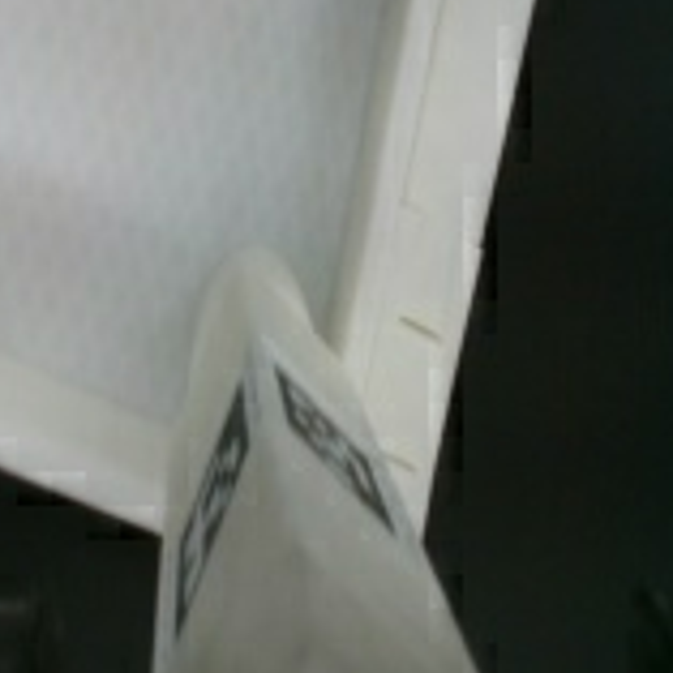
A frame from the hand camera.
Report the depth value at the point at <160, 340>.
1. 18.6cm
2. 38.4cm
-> 1
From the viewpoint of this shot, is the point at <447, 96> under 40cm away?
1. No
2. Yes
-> 2
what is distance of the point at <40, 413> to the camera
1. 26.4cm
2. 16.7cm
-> 2
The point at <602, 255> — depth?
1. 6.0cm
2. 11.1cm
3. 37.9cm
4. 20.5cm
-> 4
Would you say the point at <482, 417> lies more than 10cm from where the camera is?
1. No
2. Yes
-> 2
